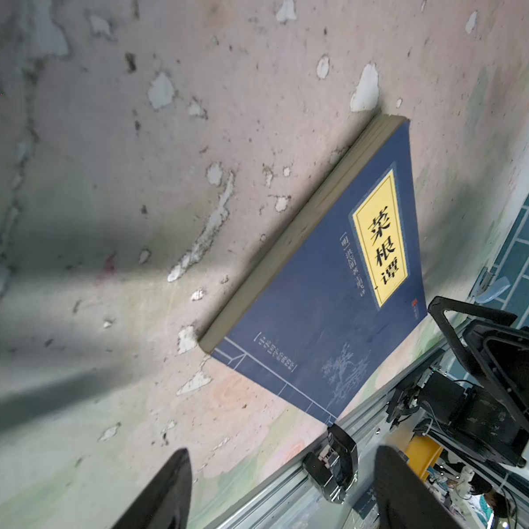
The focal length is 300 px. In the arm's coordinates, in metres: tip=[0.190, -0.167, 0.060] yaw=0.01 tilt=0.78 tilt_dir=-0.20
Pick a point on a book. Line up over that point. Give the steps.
Book: at (327, 305)
Spot straight below the gripper: (191, 363)
Error right in the picture ≈ 0.069 m
Error up in the picture ≈ 0.000 m
Picture right, in the arm's axes = (cos(yaw), sin(yaw)) = (cos(0.01), sin(0.01)) = (1.000, 0.010)
Picture up, in the arm's axes = (-sin(yaw), cos(yaw)) = (-0.010, 1.000)
Move = error right * picture right + error up * picture up = 0.069 * (1.000, 0.010) + 0.000 * (-0.010, 1.000) = (0.069, 0.001) m
Target = tip + move = (0.190, -0.167) + (0.069, 0.001) = (0.259, -0.166) m
Length of the move = sqrt(0.069^2 + 0.001^2) = 0.069 m
Lined up before the move (within 0.02 m)? 0.069 >= 0.02, so no
